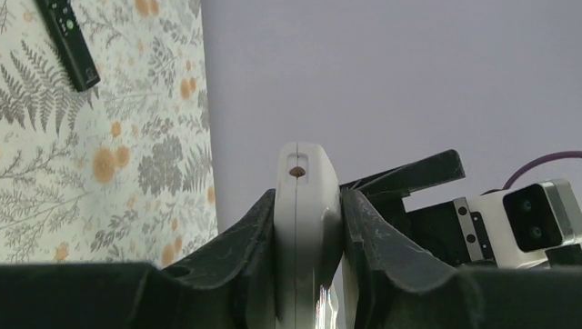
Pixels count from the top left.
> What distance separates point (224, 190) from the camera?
The camera sees point (224, 190) at a depth of 0.919 m.
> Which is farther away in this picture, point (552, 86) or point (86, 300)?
Checking point (552, 86) against point (86, 300), the farther from the camera turns out to be point (552, 86).
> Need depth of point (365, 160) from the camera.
Point (365, 160) lies at roughly 0.855 m from the camera.
